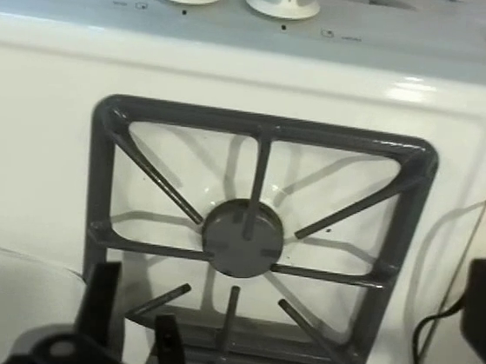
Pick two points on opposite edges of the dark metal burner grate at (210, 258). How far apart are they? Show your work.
True size ≈ 26.0 cm
Opposite edges: (86, 240), (393, 286)
Size in the image = √((393 − 86)² + (286 − 240)²) = 310 px
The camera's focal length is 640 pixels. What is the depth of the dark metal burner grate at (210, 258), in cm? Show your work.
Distance = focal length × true size ÷ size in the image = 640 × 26.0 ÷ 310 = 53.7 cm
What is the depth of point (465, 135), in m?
0.47
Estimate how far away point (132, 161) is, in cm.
50.2
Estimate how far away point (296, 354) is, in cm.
58.4
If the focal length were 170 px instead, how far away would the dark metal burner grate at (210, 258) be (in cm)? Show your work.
Distance = focal length × true size ÷ size in the image = 170 × 26.0 ÷ 310 = 14.3 cm
